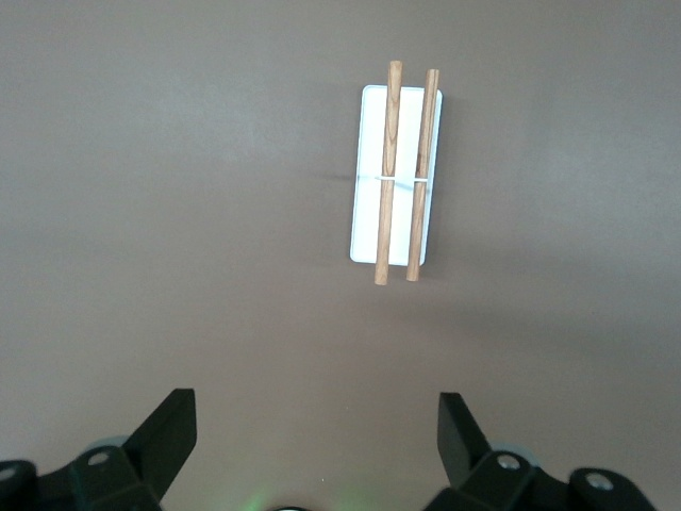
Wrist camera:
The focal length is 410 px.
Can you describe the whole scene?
A white rectangular piece with rounded corners and two wooden rods across it sits on a plain greyish-brown surface. The black jaws of a gripper reach in from the two bottom corners, and a faint green glow shows at the bottom edge.
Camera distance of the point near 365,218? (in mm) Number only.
578
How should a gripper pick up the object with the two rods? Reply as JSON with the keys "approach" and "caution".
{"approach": "Close the jaws gently across the narrow width of the object, near its middle", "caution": "Avoid pulling or twisting the rods, as they may come loose"}
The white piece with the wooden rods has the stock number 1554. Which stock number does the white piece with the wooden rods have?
Its stock number is 1554.
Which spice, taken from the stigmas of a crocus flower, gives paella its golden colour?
Saffron
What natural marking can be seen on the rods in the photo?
The rods show a wood grain running along their length.
